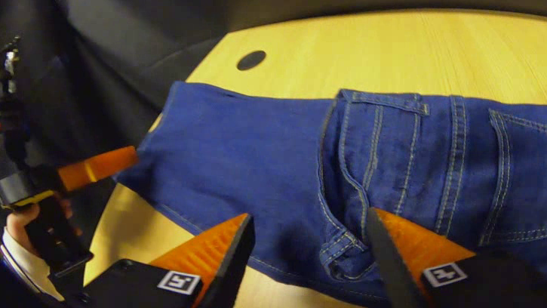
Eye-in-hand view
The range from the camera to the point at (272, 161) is 23.1 centimetres.
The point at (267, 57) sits 37.4 centimetres from the camera.
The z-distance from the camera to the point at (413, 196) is 15.4 centimetres.
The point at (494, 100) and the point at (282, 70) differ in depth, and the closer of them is the point at (494, 100).
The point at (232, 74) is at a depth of 38.4 centimetres.
